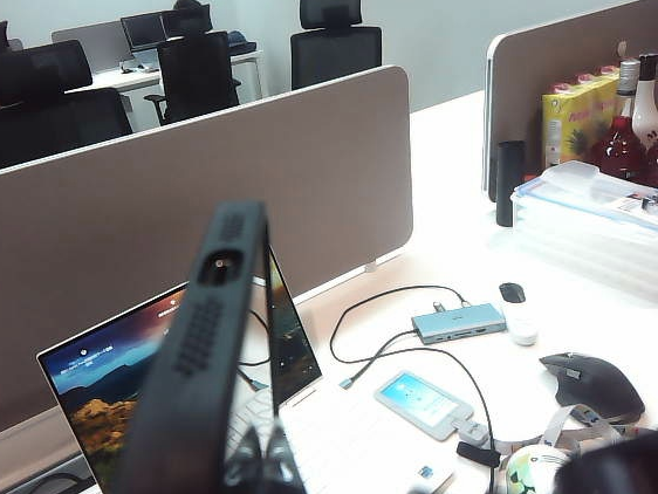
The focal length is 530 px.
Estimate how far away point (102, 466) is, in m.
0.560
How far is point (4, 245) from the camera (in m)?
0.609
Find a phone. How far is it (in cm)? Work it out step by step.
Pixel: (415, 398)
Edges: (389, 380), (452, 421)
Size in the image = √((452 - 389)² + (421 - 380)²) = 75 px
True size ≈ 9.5 cm
Distance = focal length · true size / size in the image = 530 · 9.5 / 75 = 67.1 cm
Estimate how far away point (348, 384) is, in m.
0.703
